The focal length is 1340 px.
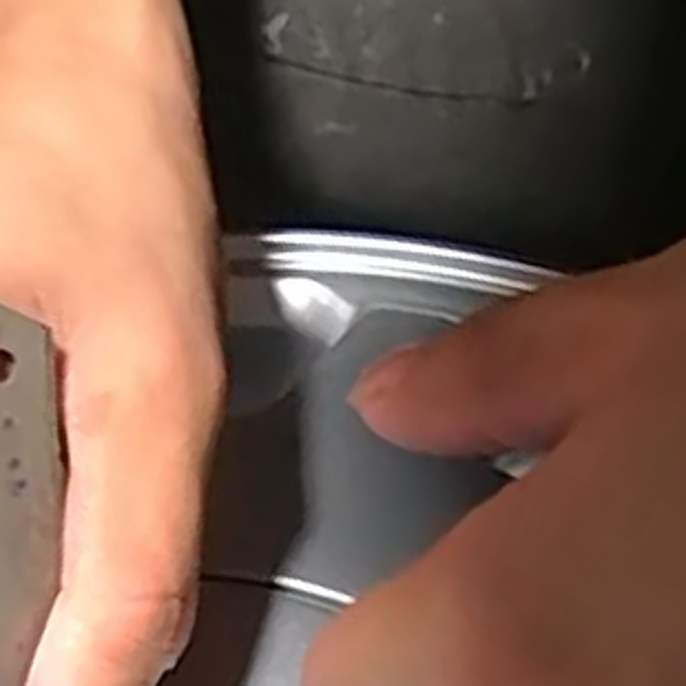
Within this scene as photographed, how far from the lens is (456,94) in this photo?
433 mm

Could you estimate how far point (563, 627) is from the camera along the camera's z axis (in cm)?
13.0

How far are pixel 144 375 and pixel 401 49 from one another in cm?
24.2

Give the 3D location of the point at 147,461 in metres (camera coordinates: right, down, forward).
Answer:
(-0.030, 0.018, 0.203)

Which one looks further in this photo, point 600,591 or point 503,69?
point 503,69

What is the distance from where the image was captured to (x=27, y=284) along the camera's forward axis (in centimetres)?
19.8

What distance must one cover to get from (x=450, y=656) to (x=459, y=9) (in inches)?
12.36

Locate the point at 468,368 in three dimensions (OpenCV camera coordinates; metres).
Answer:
(0.016, 0.003, 0.174)

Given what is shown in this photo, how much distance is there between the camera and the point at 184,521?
204 mm

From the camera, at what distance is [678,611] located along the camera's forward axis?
12.3cm

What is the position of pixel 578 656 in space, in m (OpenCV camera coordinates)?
(0.023, 0.030, 0.129)

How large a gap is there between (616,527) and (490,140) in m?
0.341

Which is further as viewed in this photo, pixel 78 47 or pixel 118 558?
pixel 78 47

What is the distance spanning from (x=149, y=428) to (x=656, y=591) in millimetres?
100

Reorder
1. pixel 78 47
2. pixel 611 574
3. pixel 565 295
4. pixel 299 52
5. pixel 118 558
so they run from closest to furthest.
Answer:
pixel 611 574 < pixel 565 295 < pixel 118 558 < pixel 78 47 < pixel 299 52

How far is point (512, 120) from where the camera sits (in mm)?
453

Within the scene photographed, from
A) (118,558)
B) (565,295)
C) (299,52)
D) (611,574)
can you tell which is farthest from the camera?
(299,52)

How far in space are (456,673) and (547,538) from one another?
0.059ft

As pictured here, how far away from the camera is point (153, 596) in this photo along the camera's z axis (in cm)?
19.9

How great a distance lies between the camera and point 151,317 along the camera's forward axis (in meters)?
0.210

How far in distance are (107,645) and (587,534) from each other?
0.302 ft

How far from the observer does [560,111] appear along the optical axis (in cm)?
44.2
